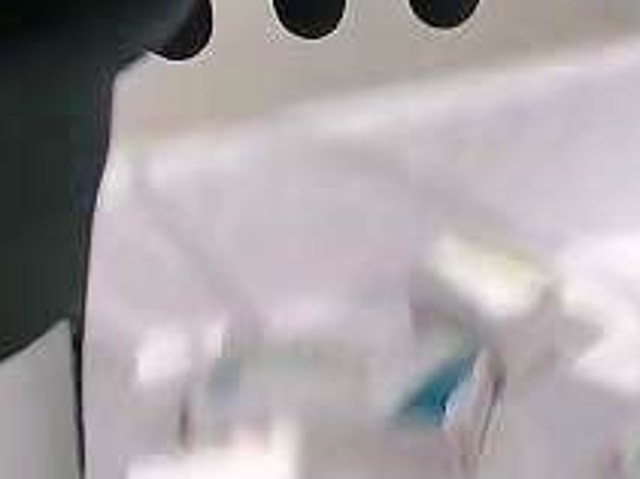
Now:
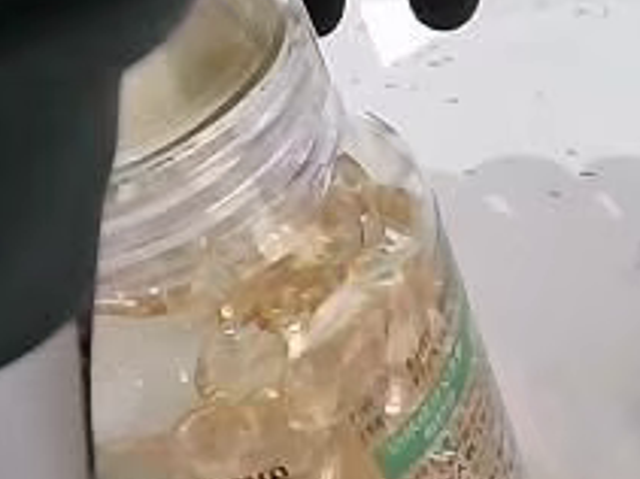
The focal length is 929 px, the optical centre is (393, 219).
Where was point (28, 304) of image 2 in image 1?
on the gripper
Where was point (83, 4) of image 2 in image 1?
on the gripper
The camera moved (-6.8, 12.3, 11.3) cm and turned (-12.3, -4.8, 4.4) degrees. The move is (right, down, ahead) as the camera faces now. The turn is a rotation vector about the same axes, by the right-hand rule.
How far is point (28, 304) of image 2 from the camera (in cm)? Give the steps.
Same point in image 1: it moves with the camera, so can't triangulate
Depth ~ 6.0 cm
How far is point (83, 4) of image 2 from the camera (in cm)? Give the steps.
Same point in image 1: it moves with the camera, so can't triangulate
Depth ~ 5.2 cm
